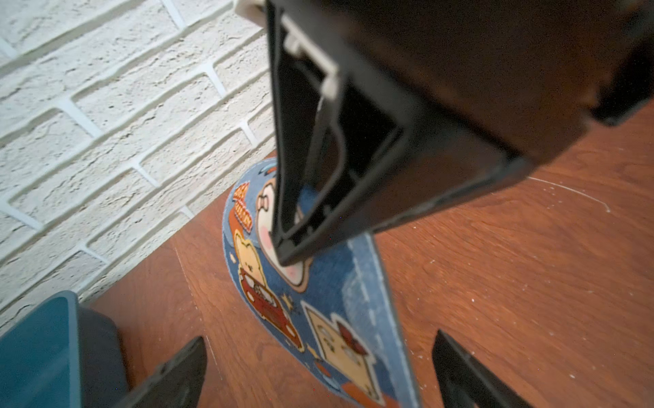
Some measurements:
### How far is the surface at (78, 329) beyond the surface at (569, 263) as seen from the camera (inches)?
1.7 inches.

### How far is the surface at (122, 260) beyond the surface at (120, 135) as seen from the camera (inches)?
2.3 inches.

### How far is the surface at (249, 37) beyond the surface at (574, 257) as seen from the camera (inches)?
7.5 inches.

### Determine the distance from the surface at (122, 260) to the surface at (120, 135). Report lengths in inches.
7.6 inches.

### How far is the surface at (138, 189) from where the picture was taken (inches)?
14.1 inches.

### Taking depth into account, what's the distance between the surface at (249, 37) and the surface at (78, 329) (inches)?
16.4 inches.

